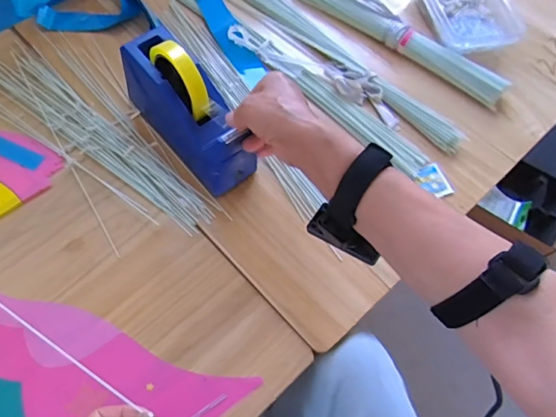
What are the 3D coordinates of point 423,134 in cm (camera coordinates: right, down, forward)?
(19.7, -10.1, 63.5)

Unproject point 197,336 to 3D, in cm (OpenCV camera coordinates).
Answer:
(-9.1, 14.5, 48.0)

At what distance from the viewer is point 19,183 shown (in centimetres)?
52.4

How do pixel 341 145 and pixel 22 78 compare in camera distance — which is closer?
pixel 341 145

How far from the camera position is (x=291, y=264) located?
1.721 ft

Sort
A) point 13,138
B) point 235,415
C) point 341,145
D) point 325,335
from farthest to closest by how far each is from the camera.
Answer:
point 13,138, point 325,335, point 235,415, point 341,145

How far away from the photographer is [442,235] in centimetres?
31.9

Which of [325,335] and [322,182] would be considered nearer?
[322,182]

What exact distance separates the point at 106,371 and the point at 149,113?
1.078 feet

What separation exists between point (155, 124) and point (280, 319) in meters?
0.303

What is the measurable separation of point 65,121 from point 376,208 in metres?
0.440

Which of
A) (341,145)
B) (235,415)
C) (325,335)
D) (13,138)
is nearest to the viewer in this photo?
(341,145)

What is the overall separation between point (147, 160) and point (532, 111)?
553 millimetres

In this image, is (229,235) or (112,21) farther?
(112,21)

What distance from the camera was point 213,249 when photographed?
524 millimetres

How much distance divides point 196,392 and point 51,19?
59.3 centimetres

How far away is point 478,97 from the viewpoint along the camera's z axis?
672mm

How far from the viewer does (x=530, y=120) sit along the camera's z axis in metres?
0.675

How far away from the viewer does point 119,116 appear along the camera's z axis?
0.585 meters

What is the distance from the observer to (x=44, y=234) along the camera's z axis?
501 mm

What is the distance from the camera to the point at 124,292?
48.8cm

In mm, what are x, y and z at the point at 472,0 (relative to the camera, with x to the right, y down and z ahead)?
(299, -323, 739)

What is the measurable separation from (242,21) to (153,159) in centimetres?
28.9
